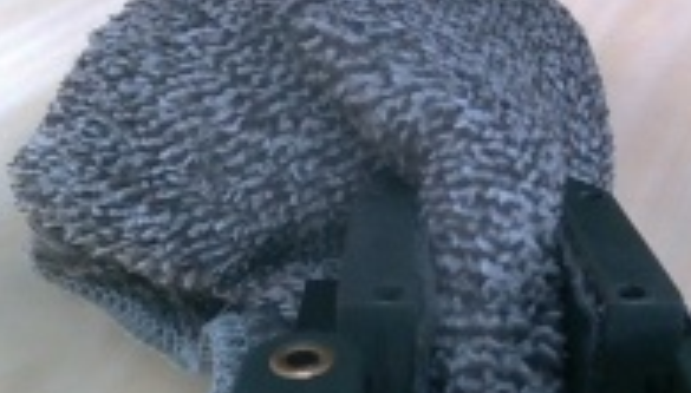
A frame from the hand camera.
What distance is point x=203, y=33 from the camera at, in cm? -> 9.8 centimetres
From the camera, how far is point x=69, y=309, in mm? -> 158 millimetres
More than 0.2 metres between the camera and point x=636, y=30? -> yes
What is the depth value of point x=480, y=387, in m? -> 0.070 metres
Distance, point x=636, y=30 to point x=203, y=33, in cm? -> 20.9 centimetres
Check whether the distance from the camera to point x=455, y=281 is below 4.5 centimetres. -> no
